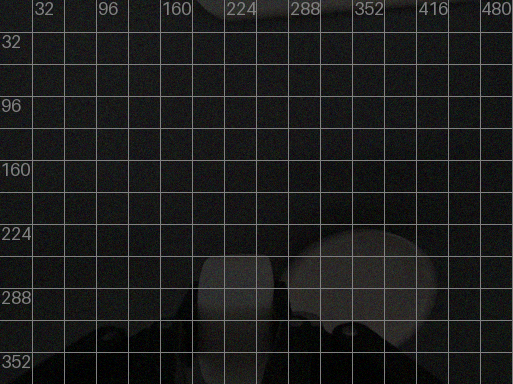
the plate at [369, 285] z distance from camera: 16.4 inches
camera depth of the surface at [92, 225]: 14.2 inches
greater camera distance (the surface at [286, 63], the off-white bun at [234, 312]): the surface at [286, 63]
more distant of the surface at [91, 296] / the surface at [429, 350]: the surface at [429, 350]
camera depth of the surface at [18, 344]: 15.9 inches
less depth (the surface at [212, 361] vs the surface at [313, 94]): the surface at [212, 361]
